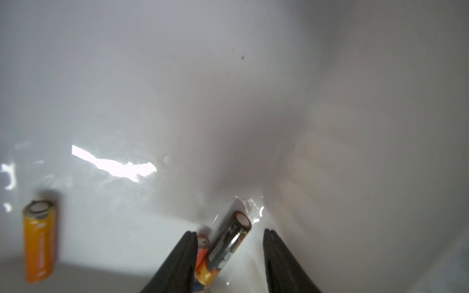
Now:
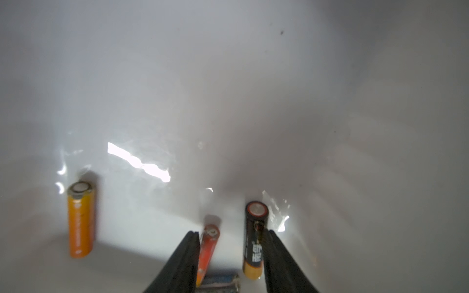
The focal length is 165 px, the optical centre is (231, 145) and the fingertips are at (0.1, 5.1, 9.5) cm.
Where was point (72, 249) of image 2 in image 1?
[31, 272]
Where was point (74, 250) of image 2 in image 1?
[35, 272]
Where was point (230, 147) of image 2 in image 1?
[197, 161]
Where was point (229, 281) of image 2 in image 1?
[199, 289]
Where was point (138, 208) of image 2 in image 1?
[105, 224]
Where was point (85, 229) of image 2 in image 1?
[47, 250]
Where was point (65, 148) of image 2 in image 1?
[17, 163]
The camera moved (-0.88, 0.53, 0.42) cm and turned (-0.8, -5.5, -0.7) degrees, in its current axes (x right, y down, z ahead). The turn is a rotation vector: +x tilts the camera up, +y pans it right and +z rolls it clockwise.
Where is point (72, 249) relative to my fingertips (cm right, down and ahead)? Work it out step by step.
In image 1: (31, 272)
Lens distortion: small
With the camera's turn undone = (31, 272) rotated by (0.8, 5.5, 0.7) degrees = (66, 254)
Parallax in x = 66 - 72 = -6 px, too small to triangulate
Depth by eye ≈ 9.2 cm
Right of the camera ≈ -8.9 cm
Down from the camera ≈ 5.4 cm
From the fingertips = (right, down, depth) - fingertips = (-8.9, 5.4, 9.2) - (0.1, 5.1, 9.5) = (-9.0, 0.3, -0.3) cm
If I closed now, would that point be between the fingertips? no
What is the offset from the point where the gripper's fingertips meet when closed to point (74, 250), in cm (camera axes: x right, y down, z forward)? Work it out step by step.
In image 1: (35, 272)
Lens distortion: small
With the camera's turn undone = (35, 272) rotated by (0.8, 5.5, 0.7) degrees = (70, 254)
Parallax in x = 70 - 74 = -4 px, too small to triangulate
Depth by eye ≈ 9.2 cm
Right of the camera ≈ -8.8 cm
Down from the camera ≈ 5.5 cm
From the fingertips = (right, down, depth) - fingertips = (-8.8, 5.5, 9.2) - (0.1, 5.1, 9.5) = (-8.9, 0.4, -0.3) cm
If I closed now, would that point be between the fingertips? no
